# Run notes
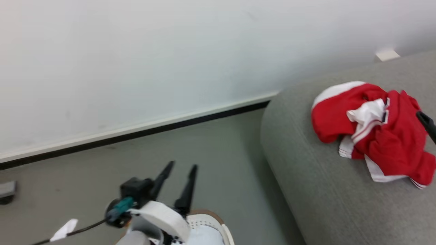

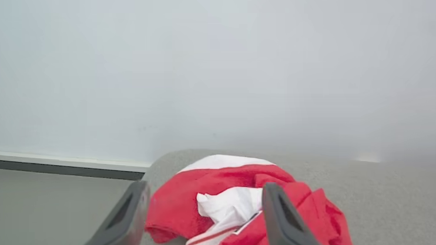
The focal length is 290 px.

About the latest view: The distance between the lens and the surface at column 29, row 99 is 0.73 m.
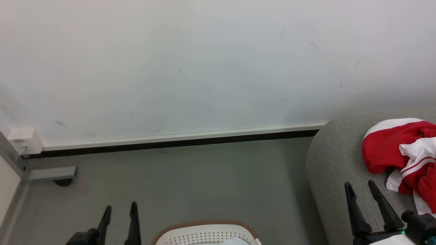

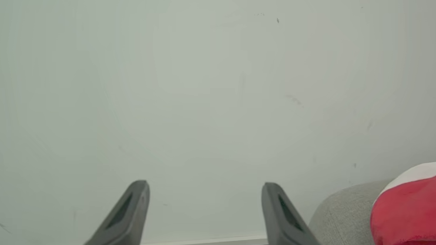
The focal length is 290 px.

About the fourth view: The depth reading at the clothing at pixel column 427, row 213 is 0.23 m.
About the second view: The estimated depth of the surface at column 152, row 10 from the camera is 0.60 m.
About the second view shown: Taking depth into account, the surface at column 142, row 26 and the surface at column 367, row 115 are 0.56 m apart.
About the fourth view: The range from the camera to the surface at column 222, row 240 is 0.76 m.
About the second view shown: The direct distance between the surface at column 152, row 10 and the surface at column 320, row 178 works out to 0.45 m.
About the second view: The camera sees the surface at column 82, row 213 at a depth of 0.75 m.
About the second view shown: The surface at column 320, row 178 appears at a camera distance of 0.46 m.
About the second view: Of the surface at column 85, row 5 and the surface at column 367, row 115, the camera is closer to the surface at column 85, row 5.
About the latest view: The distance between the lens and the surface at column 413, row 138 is 0.65 m.
